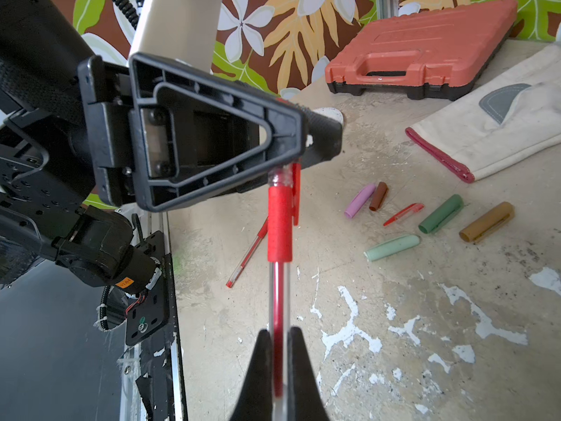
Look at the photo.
From this vantage point, how far off is the thin red stick pen located at [278, 291]? A rough figure will do.
roughly 93 mm
Camera-to-pixel [257, 158] range? A rough figure will do.
roughly 96 mm
which of pixel [449, 48] and pixel [237, 340] does the camera see from farther away
pixel [449, 48]
What's the camera depth reading for pixel [372, 294]? A rough figure will do.
roughly 267 mm
Please report the distance between the lens and pixel [363, 304]. A rough figure will do.
roughly 264 mm
Find the distance between the thin red stick pen located at [278, 291] and pixel [313, 325]. A rough figure will do.
roughly 204 mm
how far pixel [541, 174] from pixel [449, 48]
A rough figure will do.
roughly 224 mm
